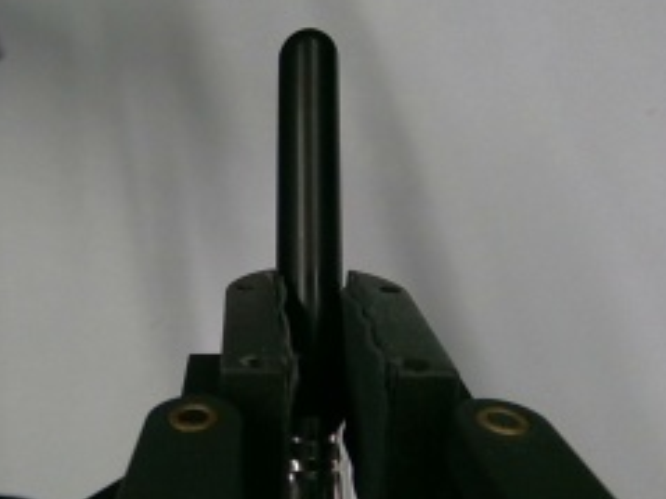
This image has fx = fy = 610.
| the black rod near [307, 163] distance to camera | 9.7 centimeters. |
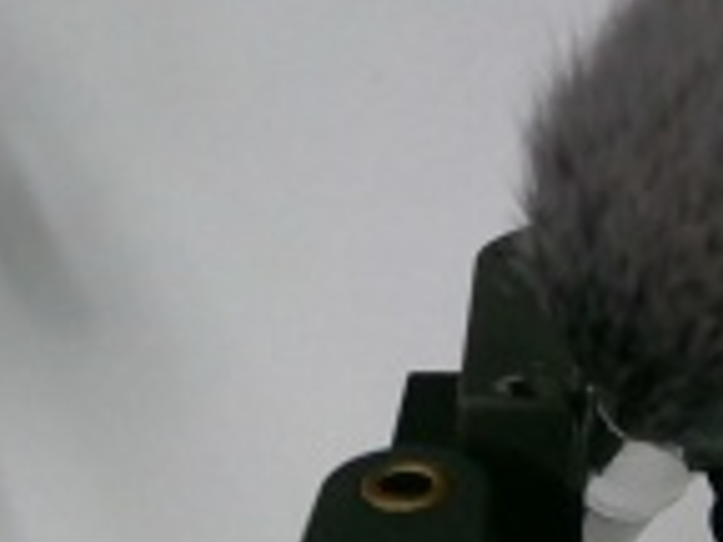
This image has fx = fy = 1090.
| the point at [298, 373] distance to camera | 34.5 centimeters. |
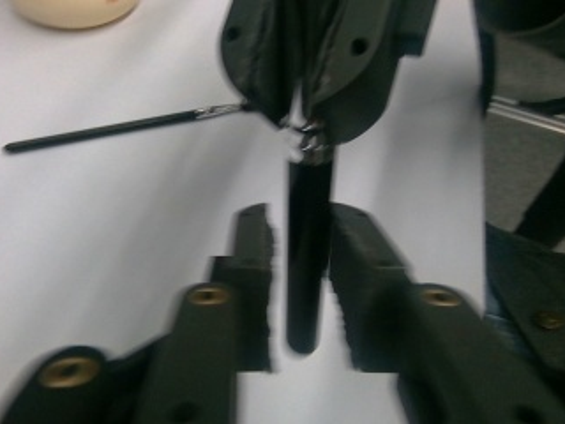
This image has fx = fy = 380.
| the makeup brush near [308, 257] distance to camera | 10.0 centimeters. |
